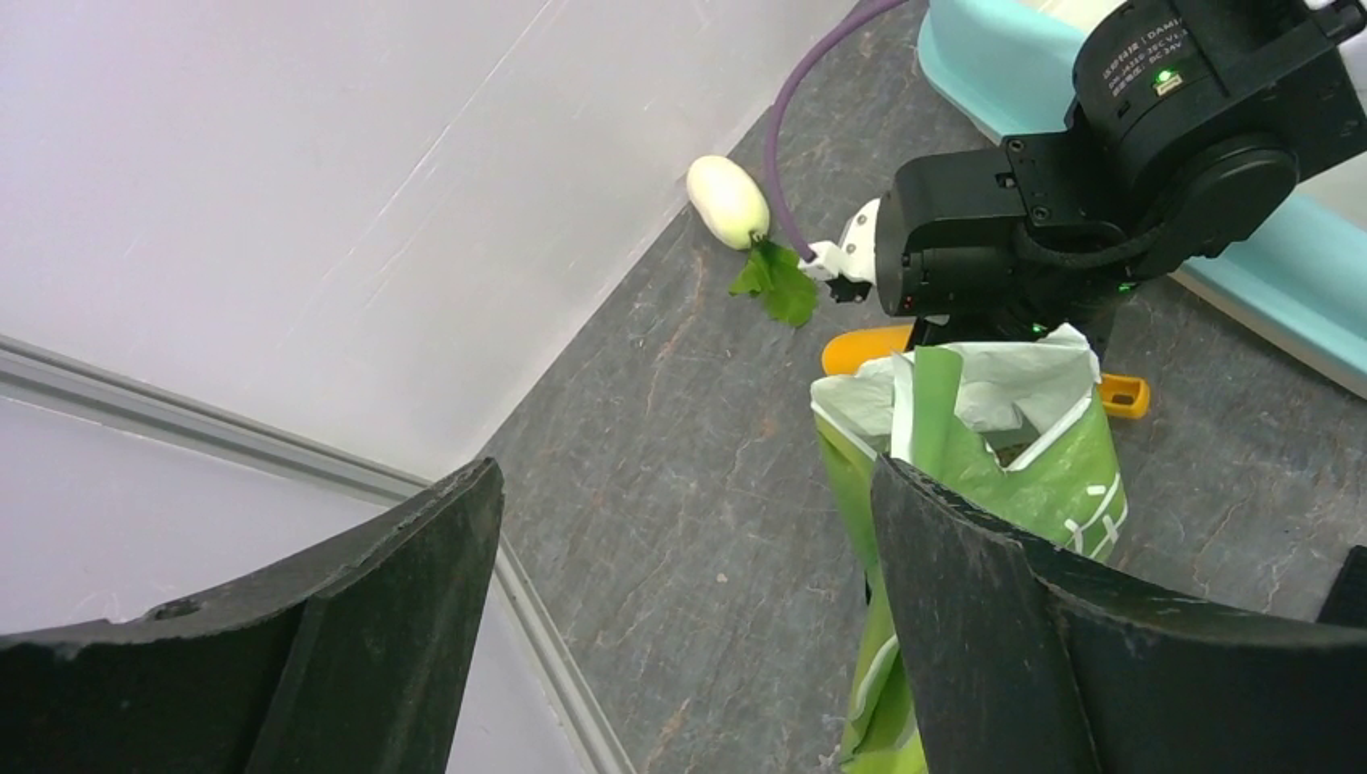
(1) Am I right that the white oval vegetable is wider than 3cm? Yes or no?
Solution: Yes.
(2) What's the distance to the white oval vegetable from the camera position? [centimetres] Digits only.
Solution: 64
(3) Please report the distance between the lens and the metal strip seen at (49, 379). [centimetres] Digits only.
Solution: 51
